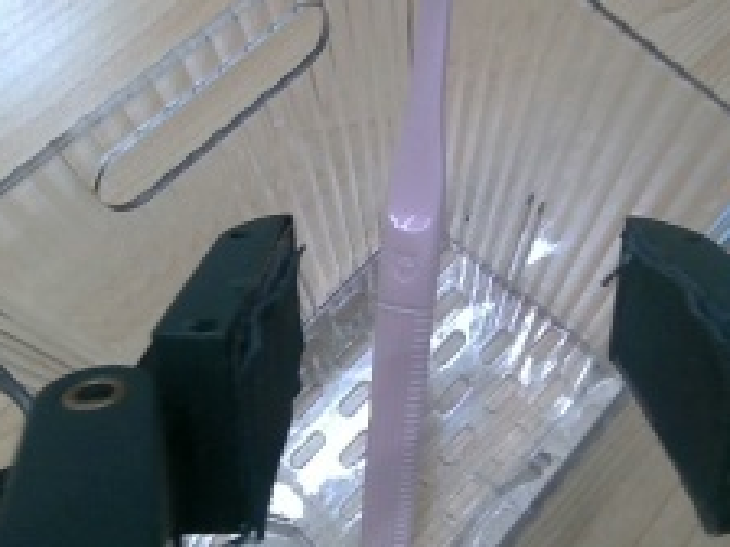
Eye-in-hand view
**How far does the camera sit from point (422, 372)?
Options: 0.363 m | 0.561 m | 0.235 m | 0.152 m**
0.152 m

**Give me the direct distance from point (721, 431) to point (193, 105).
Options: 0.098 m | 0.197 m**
0.098 m

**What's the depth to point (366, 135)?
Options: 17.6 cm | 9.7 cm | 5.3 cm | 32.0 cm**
17.6 cm

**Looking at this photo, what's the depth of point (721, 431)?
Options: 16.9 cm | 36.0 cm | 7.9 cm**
7.9 cm

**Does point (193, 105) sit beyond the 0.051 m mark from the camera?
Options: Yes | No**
Yes

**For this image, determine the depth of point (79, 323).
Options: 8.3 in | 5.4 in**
5.4 in

